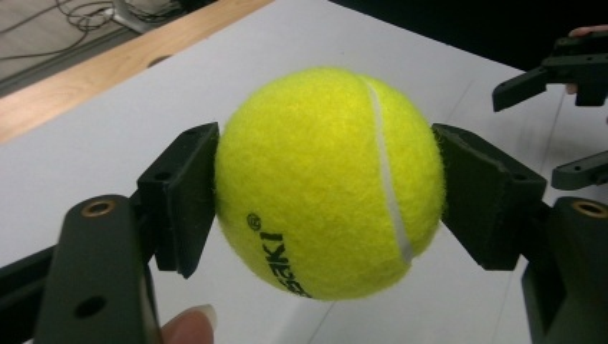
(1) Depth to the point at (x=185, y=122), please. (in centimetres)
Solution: 29.2
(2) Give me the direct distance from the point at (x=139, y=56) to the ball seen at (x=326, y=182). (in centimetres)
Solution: 41.7
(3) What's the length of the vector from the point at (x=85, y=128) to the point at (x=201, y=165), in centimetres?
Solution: 25.8
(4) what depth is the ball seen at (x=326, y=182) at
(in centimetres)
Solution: 7.4
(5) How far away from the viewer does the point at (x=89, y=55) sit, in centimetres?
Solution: 150.6
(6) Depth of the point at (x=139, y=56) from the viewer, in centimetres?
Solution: 39.7
